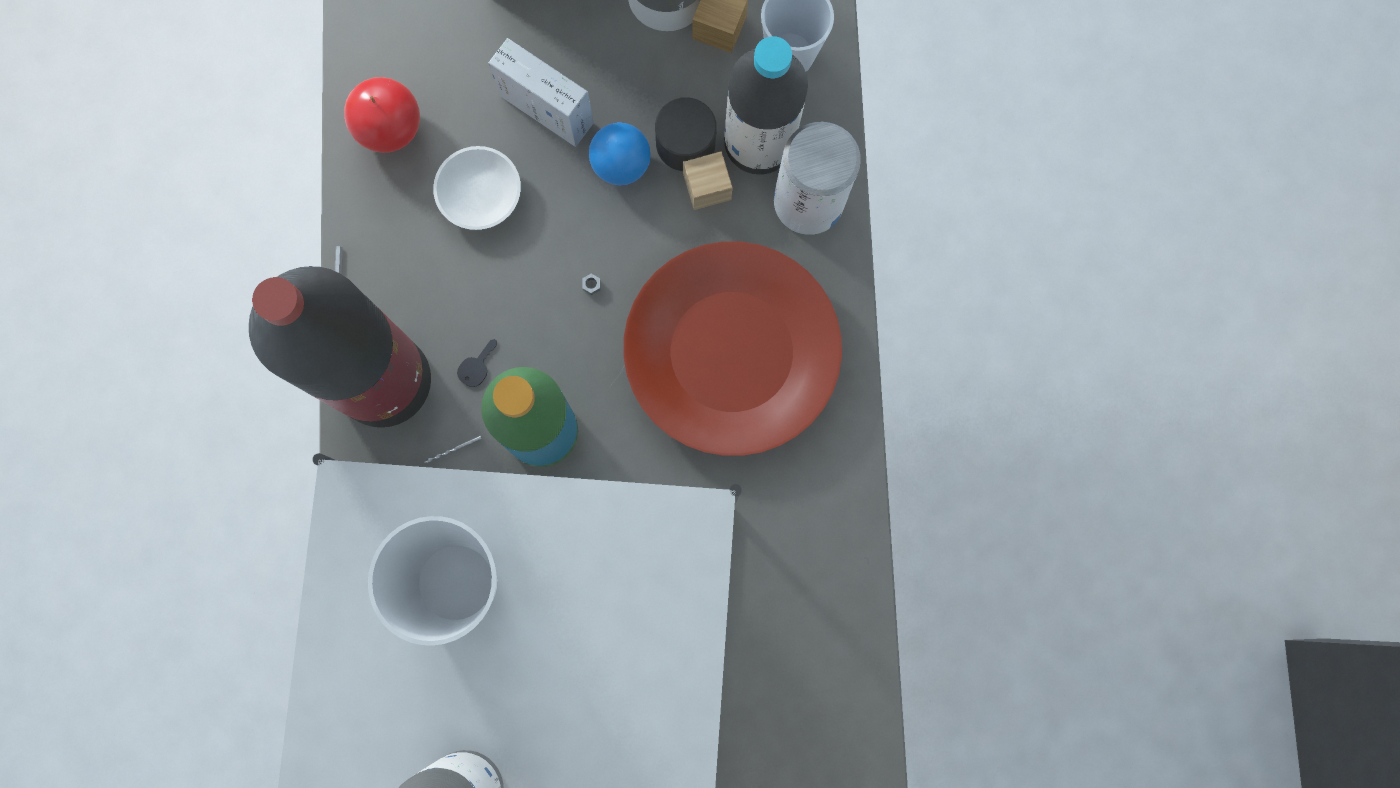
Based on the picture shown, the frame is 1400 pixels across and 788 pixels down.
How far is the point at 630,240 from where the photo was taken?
1183 mm

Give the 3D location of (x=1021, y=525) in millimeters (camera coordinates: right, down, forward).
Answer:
(490, 201, 1931)

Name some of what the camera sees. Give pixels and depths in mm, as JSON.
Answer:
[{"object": "box", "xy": [541, 92], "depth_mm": 1125}, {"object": "cylinder", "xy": [684, 131], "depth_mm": 1155}]

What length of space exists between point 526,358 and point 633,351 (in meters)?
0.101

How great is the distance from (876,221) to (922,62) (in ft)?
0.917

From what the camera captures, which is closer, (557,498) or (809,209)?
(557,498)

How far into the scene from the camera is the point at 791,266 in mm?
1157

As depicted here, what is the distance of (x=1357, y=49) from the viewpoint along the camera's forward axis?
2066mm

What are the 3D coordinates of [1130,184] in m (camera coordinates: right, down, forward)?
(0.688, -0.335, 2.023)

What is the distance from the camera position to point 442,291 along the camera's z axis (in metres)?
1.173

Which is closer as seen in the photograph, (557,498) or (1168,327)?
(557,498)

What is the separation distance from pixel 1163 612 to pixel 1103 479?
0.711 feet

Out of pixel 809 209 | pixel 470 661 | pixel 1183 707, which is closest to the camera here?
pixel 470 661

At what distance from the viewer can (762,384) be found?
45.60 inches

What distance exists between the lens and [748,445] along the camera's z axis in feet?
3.711

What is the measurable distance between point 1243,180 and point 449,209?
1403mm

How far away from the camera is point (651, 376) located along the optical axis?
3.766ft

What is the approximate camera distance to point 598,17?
4.001 feet
